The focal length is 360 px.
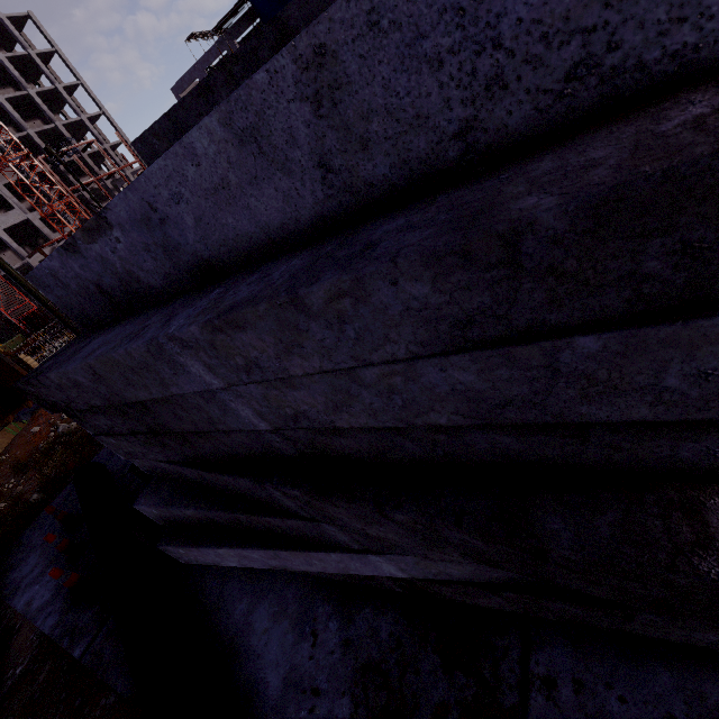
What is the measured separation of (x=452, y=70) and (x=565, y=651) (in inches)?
106

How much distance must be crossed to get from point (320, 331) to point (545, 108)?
81 centimetres

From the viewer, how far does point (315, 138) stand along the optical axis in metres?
1.14

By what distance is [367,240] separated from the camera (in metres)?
1.04

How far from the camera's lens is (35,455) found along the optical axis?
9.63 m

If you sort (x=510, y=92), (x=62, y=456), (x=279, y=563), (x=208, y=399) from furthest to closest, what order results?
1. (x=62, y=456)
2. (x=279, y=563)
3. (x=208, y=399)
4. (x=510, y=92)

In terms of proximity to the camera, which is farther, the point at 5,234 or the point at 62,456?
the point at 5,234

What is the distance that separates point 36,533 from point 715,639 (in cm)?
838

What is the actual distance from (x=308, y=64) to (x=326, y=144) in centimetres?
20

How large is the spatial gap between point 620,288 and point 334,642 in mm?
2925

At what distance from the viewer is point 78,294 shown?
246 centimetres

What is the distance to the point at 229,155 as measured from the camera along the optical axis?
1295mm

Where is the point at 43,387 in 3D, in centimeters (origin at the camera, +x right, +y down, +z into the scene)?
(-198, 17, 225)

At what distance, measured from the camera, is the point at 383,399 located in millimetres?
1189

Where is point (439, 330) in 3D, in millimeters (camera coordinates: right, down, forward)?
(206, -74, 922)

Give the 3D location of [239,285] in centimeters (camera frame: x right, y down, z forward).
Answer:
(-46, -29, 140)

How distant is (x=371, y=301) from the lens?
36.7 inches

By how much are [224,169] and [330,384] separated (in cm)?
90

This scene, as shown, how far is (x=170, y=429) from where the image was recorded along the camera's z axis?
6.88ft

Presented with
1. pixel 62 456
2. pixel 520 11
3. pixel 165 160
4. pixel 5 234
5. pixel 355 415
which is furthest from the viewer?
pixel 5 234

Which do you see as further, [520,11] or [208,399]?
[208,399]

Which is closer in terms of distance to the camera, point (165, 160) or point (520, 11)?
point (520, 11)

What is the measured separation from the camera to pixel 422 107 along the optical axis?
975 mm
